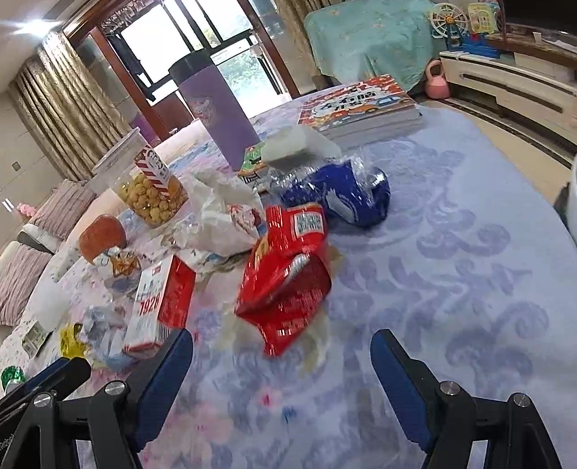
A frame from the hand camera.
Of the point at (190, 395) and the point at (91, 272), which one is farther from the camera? the point at (91, 272)
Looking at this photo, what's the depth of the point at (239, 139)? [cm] 39.8 centimetres
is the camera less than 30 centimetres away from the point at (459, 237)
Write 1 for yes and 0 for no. 1
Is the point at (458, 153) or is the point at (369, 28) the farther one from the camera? the point at (369, 28)
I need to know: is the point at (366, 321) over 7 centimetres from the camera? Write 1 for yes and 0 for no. 1
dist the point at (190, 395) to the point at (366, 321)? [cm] 12.6 centimetres
